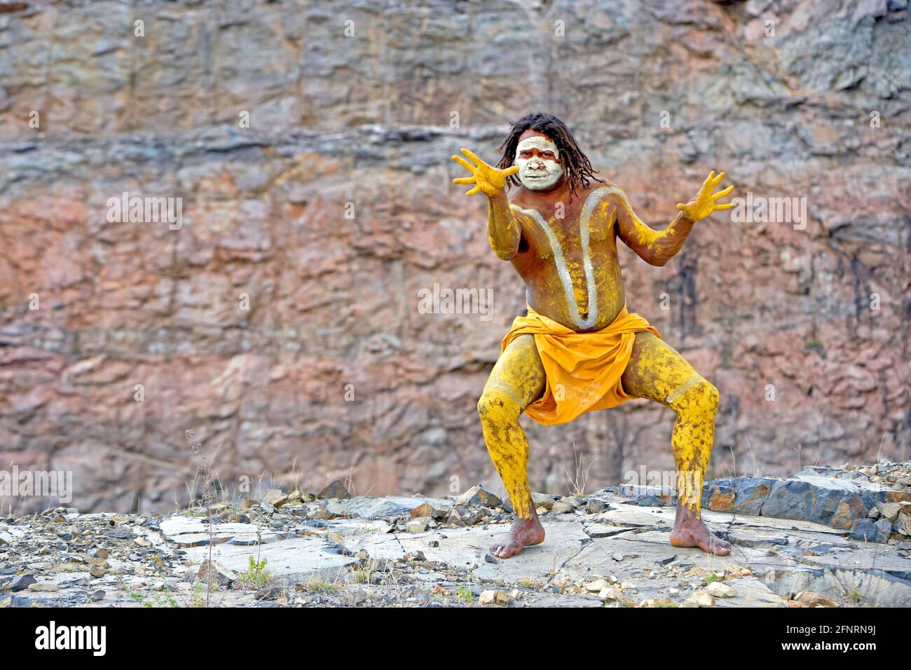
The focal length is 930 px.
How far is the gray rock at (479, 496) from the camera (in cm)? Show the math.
Edges: (456, 498), (502, 503)
Physical span ~ 29.0 cm
Span in pixels = sqrt((502 - 456)**2 + (503 - 498)**2) = 46 px
Distance = focal length * physical span / span in pixels = 930 * 29.0 / 46 = 586.3 cm
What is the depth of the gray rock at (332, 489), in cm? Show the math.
Edges: (318, 495), (351, 495)
Physical span ~ 24.0 cm
Span in pixels = 351 - 318 = 33 px
Distance = focal length * physical span / span in pixels = 930 * 24.0 / 33 = 676.4 cm
